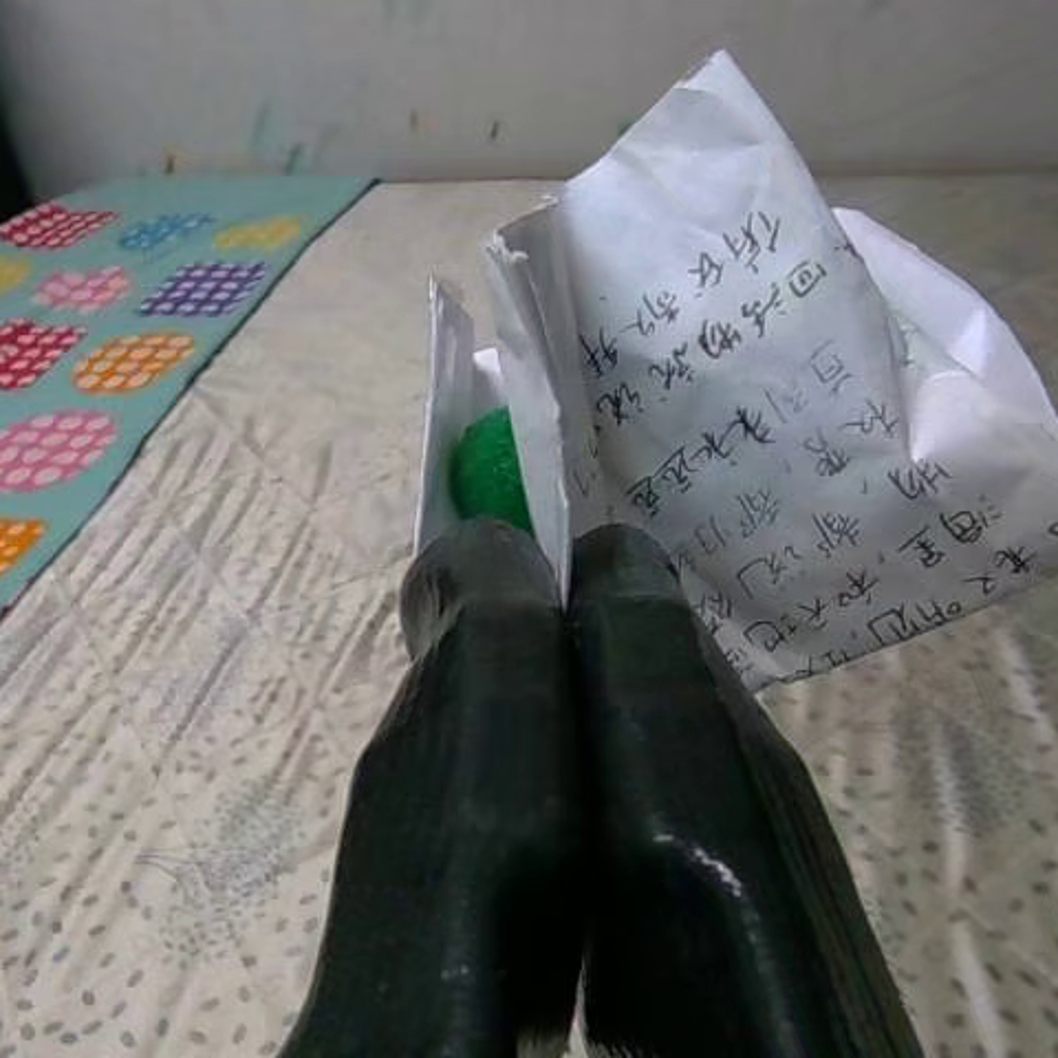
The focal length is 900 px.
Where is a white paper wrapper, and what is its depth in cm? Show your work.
Position in the image: (748, 375)
Opposite edges: (565, 188), (928, 629)
Size in pixels = sqrt((928 - 565)^2 + (629 - 188)^2) = 571 px
Physical size: about 7.4 cm
Depth = focal length * physical size / size in pixels = 900 * 7.4 / 571 = 11.7 cm
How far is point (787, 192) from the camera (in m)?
0.109
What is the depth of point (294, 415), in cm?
81.9
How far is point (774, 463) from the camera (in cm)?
11.6
